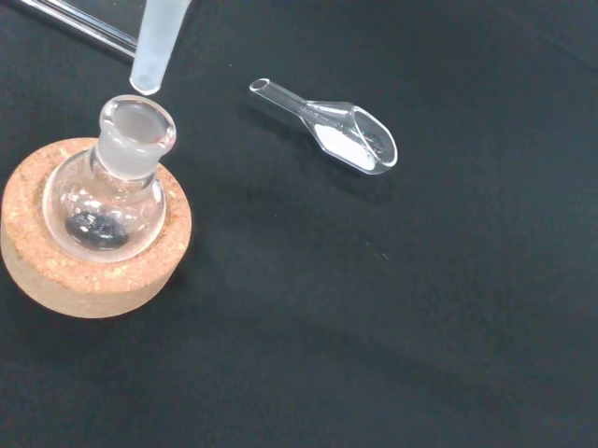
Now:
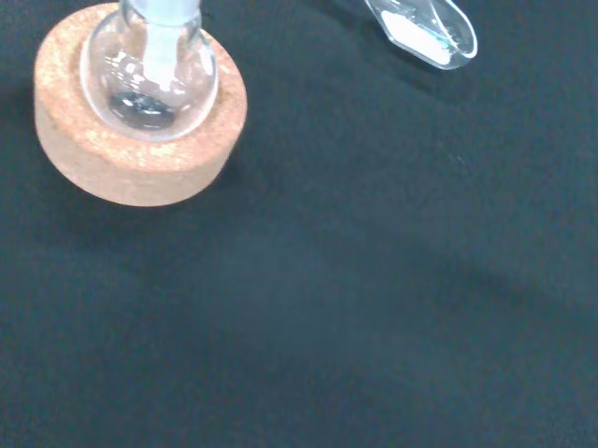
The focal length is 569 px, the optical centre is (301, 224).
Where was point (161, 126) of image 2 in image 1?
[115, 248]
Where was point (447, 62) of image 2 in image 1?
[372, 168]
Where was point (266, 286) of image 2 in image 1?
[209, 385]
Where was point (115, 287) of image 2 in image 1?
[70, 396]
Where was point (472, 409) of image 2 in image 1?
out of view
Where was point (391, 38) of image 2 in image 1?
[323, 148]
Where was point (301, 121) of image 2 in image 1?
[242, 228]
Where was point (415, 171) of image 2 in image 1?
[344, 268]
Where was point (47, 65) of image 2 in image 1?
[12, 201]
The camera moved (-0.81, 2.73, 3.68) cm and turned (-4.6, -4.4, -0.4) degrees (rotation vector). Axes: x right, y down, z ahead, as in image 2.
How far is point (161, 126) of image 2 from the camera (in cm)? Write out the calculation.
Same point in image 1: (115, 248)
Lens distortion: small
Without the rotation = (115, 248) rotated by (4.6, 4.4, 0.4) degrees = (162, 201)
Parallax in y = 201 - 126 = 75 px
Pixels from centre = 201 - 224 = -23 px
Depth = (focal length * move down - pixels from centre * move ahead) / parallax = (569 * 2.73 - (-23) * 3.68) / 75 = (1553.37 - (-84.64)) / 75 = 1638.01 / 75 = 21.8 cm
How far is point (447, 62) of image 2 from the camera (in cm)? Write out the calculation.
Same point in image 1: (372, 168)
Lens distortion: small
Without the rotation = (372, 168) rotated by (4.6, 4.4, 0.4) degrees = (419, 121)
Parallax in y = 121 - 62 = 59 px
Pixels from centre = 121 - 224 = -103 px
Depth = (focal length * move down - pixels from centre * move ahead) / parallax = (569 * 2.73 - (-103) * 3.68) / 59 = (1553.37 - (-379.04)) / 59 = 1932.41 / 59 = 32.8 cm
